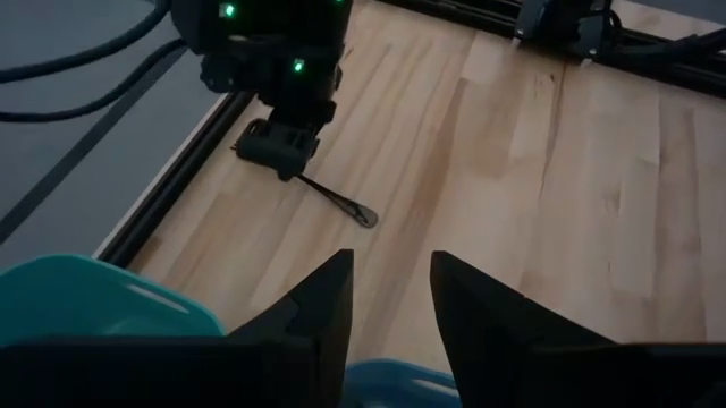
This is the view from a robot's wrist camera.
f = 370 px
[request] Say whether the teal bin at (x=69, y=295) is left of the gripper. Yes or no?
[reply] Yes.
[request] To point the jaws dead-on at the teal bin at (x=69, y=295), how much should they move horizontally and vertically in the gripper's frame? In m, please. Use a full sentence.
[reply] Aligning the claw with the teal bin at (x=69, y=295) in gripper coordinates takes 0.242 meters left and 0.107 meters down.
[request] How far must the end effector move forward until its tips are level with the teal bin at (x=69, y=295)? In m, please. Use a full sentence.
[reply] The approach depth from the fingertips to the teal bin at (x=69, y=295) is about 0.147 meters.
